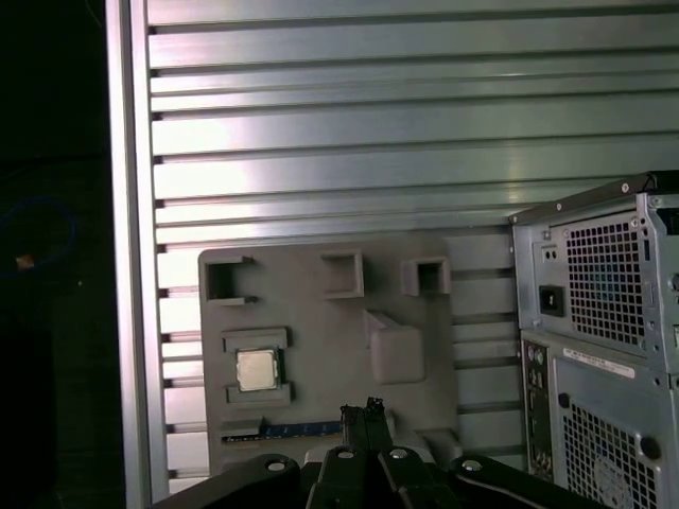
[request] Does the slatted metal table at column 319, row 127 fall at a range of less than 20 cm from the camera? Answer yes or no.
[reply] no
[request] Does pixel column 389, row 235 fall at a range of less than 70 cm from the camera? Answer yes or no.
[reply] yes
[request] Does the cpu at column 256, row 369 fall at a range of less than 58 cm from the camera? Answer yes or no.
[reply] yes
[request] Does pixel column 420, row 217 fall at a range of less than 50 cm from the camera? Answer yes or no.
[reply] yes
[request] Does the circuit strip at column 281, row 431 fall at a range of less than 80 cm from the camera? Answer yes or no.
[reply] yes
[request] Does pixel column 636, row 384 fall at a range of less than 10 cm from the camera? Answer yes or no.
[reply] no
